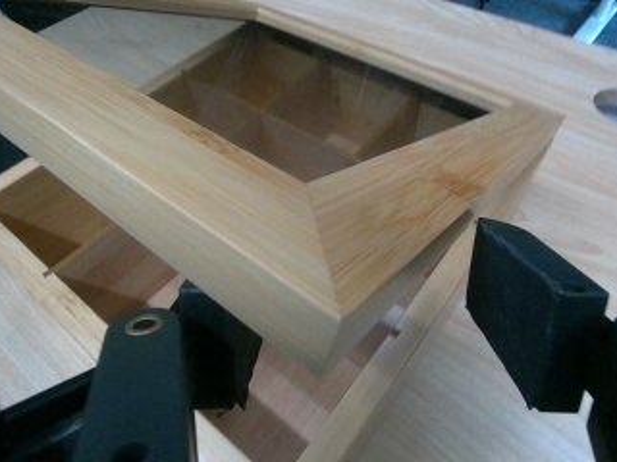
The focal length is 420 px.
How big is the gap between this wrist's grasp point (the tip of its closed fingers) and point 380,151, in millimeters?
145

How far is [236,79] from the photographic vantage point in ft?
1.043

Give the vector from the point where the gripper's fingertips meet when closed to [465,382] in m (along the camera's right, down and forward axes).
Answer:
(0.070, 0.075, 0.110)

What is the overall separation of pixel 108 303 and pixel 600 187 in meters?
0.333

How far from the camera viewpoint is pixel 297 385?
0.734ft

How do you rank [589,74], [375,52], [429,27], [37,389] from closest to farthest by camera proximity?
[37,389], [375,52], [589,74], [429,27]

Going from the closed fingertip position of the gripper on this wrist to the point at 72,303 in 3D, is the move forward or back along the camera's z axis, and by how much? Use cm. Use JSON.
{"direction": "forward", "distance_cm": 7.1}

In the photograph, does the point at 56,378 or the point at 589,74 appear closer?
the point at 56,378

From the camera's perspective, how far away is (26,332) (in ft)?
0.850

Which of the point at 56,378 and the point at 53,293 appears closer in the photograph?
the point at 53,293

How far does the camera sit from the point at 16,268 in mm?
196

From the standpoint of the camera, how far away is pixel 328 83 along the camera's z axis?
29.7 cm

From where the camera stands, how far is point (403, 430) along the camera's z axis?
0.688 feet

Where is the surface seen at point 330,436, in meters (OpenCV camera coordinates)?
(0.008, 0.069, 0.140)

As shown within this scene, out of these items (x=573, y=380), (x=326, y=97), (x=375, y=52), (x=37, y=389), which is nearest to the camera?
(x=573, y=380)

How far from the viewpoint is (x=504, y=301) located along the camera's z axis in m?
0.082

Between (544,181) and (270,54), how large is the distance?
0.226 meters

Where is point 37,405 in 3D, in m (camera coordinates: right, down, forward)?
(-0.040, 0.026, 0.063)

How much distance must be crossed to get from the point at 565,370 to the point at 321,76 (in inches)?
10.29

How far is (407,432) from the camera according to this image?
209 millimetres

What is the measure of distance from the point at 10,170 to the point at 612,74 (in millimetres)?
478

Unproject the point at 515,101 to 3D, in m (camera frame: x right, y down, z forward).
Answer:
(0.117, -0.074, 0.231)

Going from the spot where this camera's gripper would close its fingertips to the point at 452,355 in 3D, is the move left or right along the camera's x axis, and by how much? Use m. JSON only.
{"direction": "right", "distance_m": 0.066}

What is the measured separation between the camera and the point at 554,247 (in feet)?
0.874

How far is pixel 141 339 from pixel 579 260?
10.95 inches

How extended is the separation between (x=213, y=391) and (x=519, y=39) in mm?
466

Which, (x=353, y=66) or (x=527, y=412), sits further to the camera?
(x=353, y=66)
